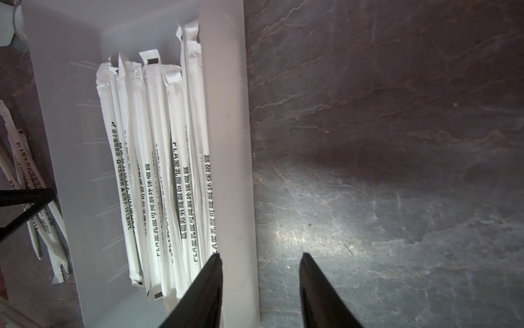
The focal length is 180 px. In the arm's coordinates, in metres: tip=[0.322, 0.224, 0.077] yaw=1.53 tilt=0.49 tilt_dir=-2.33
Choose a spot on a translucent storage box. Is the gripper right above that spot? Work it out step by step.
Translucent storage box: pixel (79, 32)
Spot straight below the gripper: (288, 215)
Error right in the image ≈ -0.209 m
Error up in the image ≈ 0.155 m
Image right, in the arm's axes = (cos(yaw), sin(yaw)) = (cos(1.53), sin(1.53)) = (0.041, 0.999)
Image up, in the arm's axes = (-sin(yaw), cos(yaw)) = (-0.999, 0.041)
Move = error right · image right + error up · image up = -0.209 · (0.041, 0.999) + 0.155 · (-0.999, 0.041) = (-0.163, -0.202) m
Goal = tip + move = (0.322, 0.224) + (-0.163, -0.202) = (0.159, 0.022) m
Distance to move = √((-0.163)² + (-0.202)²) = 0.260 m
Lined up (within 0.02 m)? 0.260 ≥ 0.02, so no
